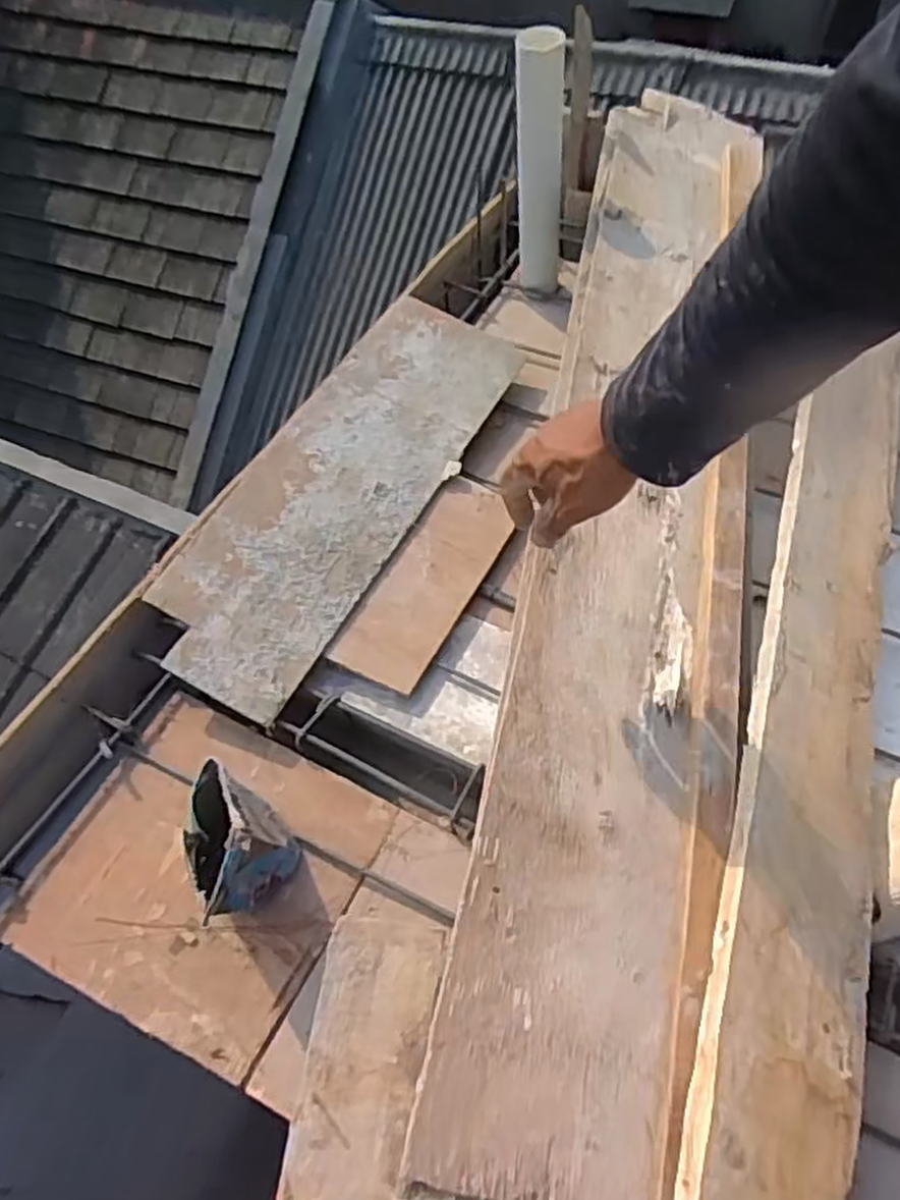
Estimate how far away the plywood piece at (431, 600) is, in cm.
96.6
